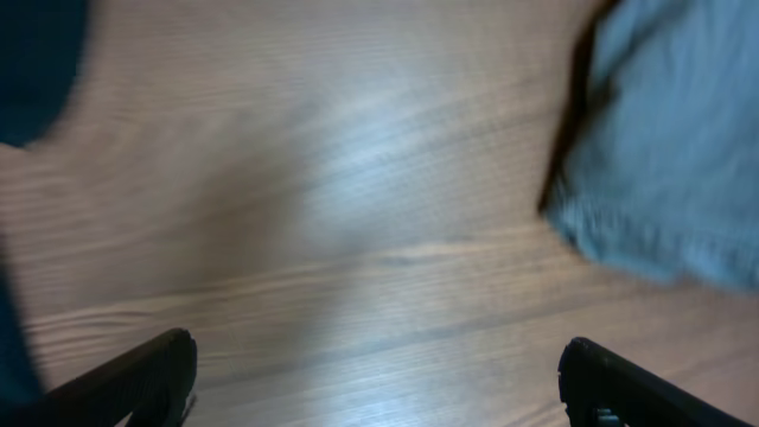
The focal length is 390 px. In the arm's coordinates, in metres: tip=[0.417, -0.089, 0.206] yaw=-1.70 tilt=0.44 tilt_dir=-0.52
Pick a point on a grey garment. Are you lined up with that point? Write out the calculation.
Grey garment: pixel (655, 199)
Going straight down, the gripper lands at: (333, 244)
Error right in the image ≈ 0.250 m
Error up in the image ≈ 0.037 m
Image right, in the arm's axes = (cos(yaw), sin(yaw)) = (cos(-1.70), sin(-1.70)) = (-0.129, -0.992)
Image up, in the arm's axes = (-sin(yaw), cos(yaw)) = (0.992, -0.129)
Move = error right * image right + error up * image up = 0.250 * (-0.129, -0.992) + 0.037 * (0.992, -0.129) = (0.004, -0.253) m
New position = tip + move = (0.417, -0.089) + (0.004, -0.253) = (0.421, -0.342) m
Length of the move = sqrt(0.004^2 + (-0.253)^2) = 0.253 m
Lined up (within 0.02 m)? 0.253 >= 0.02, so no
